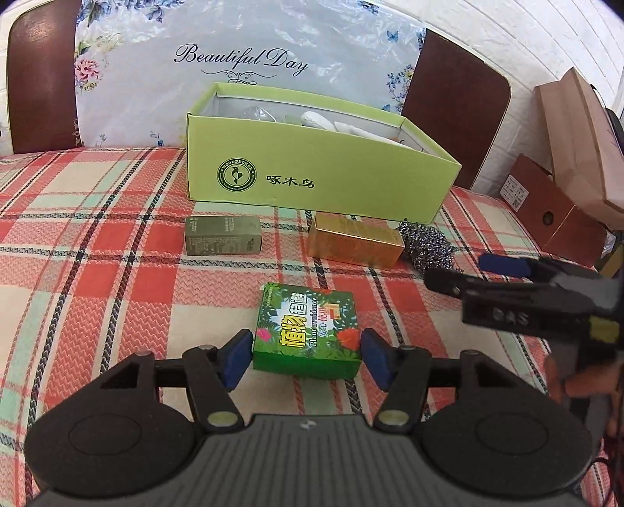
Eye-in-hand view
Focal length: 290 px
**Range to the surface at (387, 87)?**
34.9 cm.

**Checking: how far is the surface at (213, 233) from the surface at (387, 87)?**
They're about 32.7 cm apart.

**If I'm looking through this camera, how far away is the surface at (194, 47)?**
26.9 cm from the camera.

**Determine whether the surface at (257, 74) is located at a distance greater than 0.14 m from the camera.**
Yes.

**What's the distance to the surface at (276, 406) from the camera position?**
Roughly 15.3 cm.

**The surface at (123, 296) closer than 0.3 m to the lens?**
Yes.

